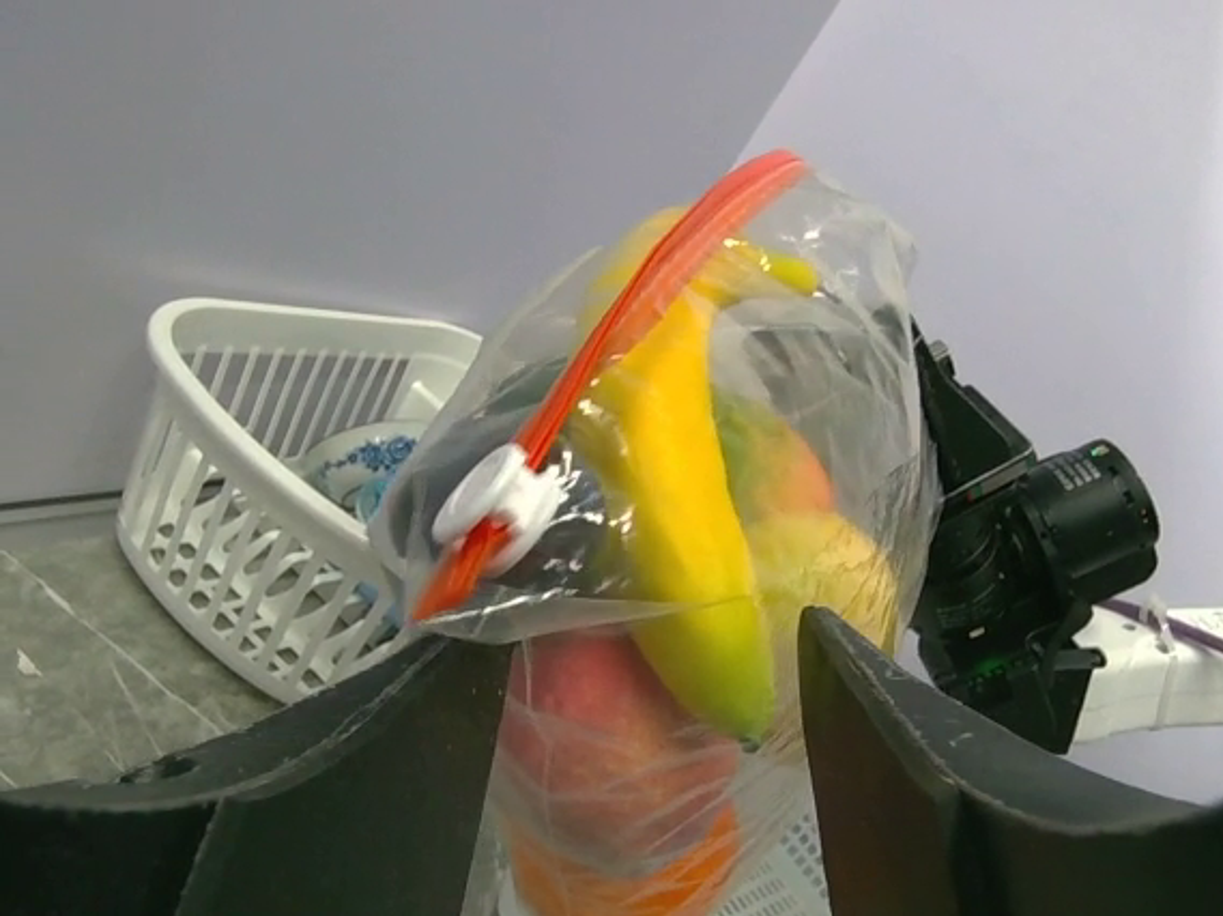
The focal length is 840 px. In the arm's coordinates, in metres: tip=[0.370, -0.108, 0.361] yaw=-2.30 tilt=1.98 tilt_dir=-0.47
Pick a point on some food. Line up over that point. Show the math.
Food: at (609, 773)
Where the gripper would land: (651, 621)
Offset right in the picture ≈ 0.008 m (measured in the arm's xy plane; from this camera angle, the point appears left of the landing spot)
Offset up in the picture ≈ -0.005 m
Picture right, in the arm's axes = (cos(yaw), sin(yaw)) = (cos(-2.30), sin(-2.30)) = (-0.666, -0.746)
Picture up, in the arm's axes = (-sin(yaw), cos(yaw)) = (0.746, -0.666)
Move = offset right × picture right + offset up × picture up = 0.008 × (-0.666, -0.746) + (-0.005) × (0.746, -0.666) = (-0.009, -0.003) m
Target = tip + move = (0.370, -0.108) + (-0.009, -0.003) = (0.361, -0.111) m
Length of the move = √((-0.009)² + (-0.003)²) = 0.009 m
Lined up before the move (within 0.02 m)? 0.009 < 0.02, so yes
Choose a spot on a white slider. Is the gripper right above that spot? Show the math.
White slider: at (499, 489)
Where the gripper would land: (651, 621)
Offset right in the picture ≈ -0.034 m
Offset up in the picture ≈ -0.017 m (measured in the arm's xy plane; from this camera angle, the point appears above the landing spot)
Picture right, in the arm's axes = (cos(yaw), sin(yaw)) = (cos(-2.30), sin(-2.30)) = (-0.666, -0.746)
Picture up, in the arm's axes = (-sin(yaw), cos(yaw)) = (0.746, -0.666)
Move = offset right × picture right + offset up × picture up = -0.034 × (-0.666, -0.746) + (-0.017) × (0.746, -0.666) = (0.010, 0.037) m
Target = tip + move = (0.370, -0.108) + (0.010, 0.037) = (0.380, -0.071) m
Length of the move = √(0.010² + 0.037²) = 0.038 m
Lined up (within 0.02 m)? 0.038 ≥ 0.02, so no
